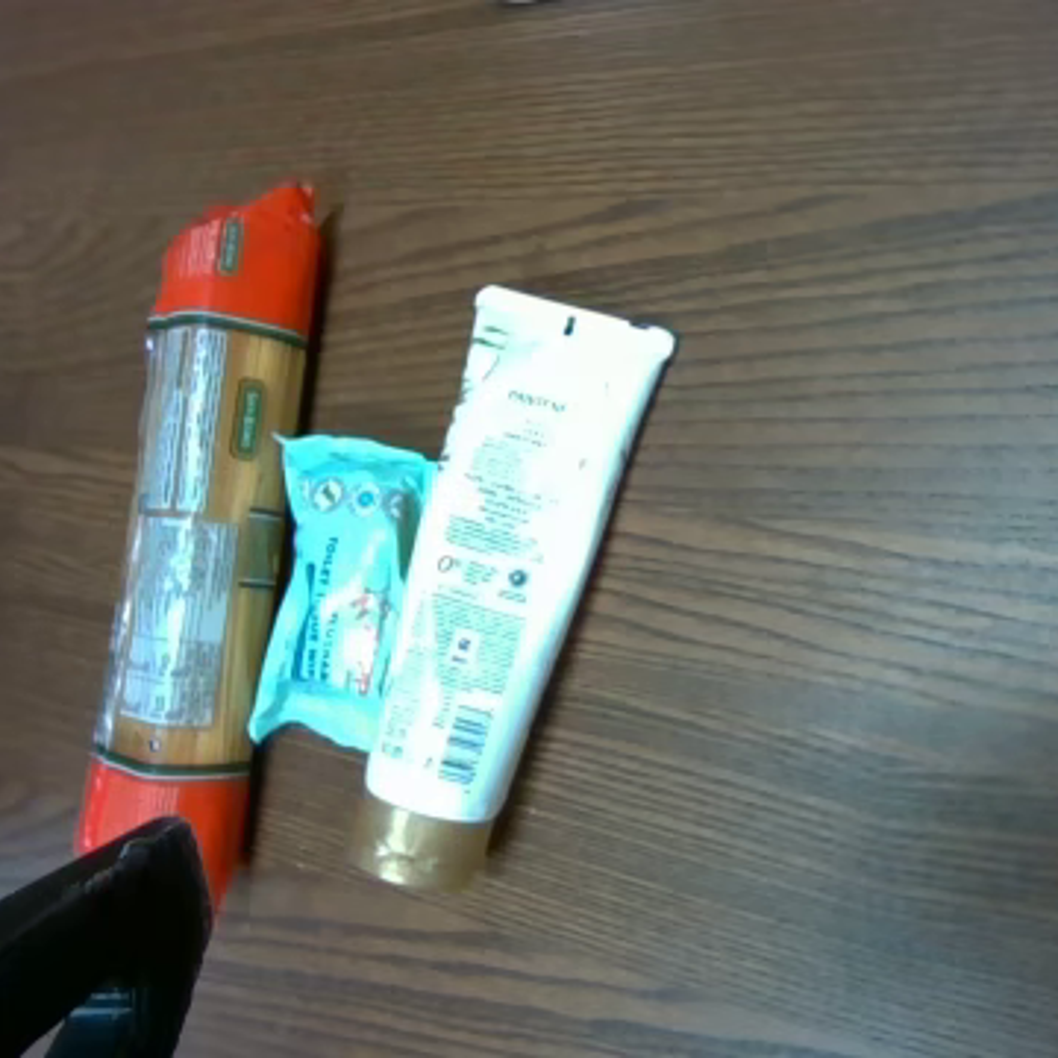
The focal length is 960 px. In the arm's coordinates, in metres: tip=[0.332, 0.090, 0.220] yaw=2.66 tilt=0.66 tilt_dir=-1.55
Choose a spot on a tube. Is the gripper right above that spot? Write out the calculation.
Tube: pixel (565, 365)
Going straight down, the gripper lands at: (915, 724)
Error right in the picture ≈ -0.118 m
Error up in the picture ≈ 0.127 m
Picture right, in the arm's axes = (cos(yaw), sin(yaw)) = (cos(2.66), sin(2.66)) = (-0.886, 0.463)
Picture up, in the arm's axes = (-sin(yaw), cos(yaw)) = (-0.463, -0.886)
Move = error right × picture right + error up × picture up = -0.118 × (-0.886, 0.463) + 0.127 × (-0.463, -0.886) = (0.046, -0.167) m
New position = tip + move = (0.332, 0.090) + (0.046, -0.167) = (0.378, -0.077) m
Length of the move = √(0.046² + (-0.167)²) = 0.173 m
Lined up (within 0.02 m)? 0.173 ≥ 0.02, so no
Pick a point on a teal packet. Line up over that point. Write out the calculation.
Teal packet: pixel (357, 480)
Going straight down, the gripper lands at: (915, 724)
Error right in the picture ≈ -0.208 m
Error up in the picture ≈ 0.089 m
Picture right, in the arm's axes = (cos(yaw), sin(yaw)) = (cos(2.66), sin(2.66)) = (-0.886, 0.463)
Picture up, in the arm's axes = (-sin(yaw), cos(yaw)) = (-0.463, -0.886)
Move = error right × picture right + error up × picture up = -0.208 × (-0.886, 0.463) + 0.089 × (-0.463, -0.886) = (0.143, -0.175) m
New position = tip + move = (0.332, 0.090) + (0.143, -0.175) = (0.475, -0.085) m
Length of the move = √(0.143² + (-0.175)²) = 0.226 m
Lined up before moving (within 0.02 m)? 0.226 ≥ 0.02, so no
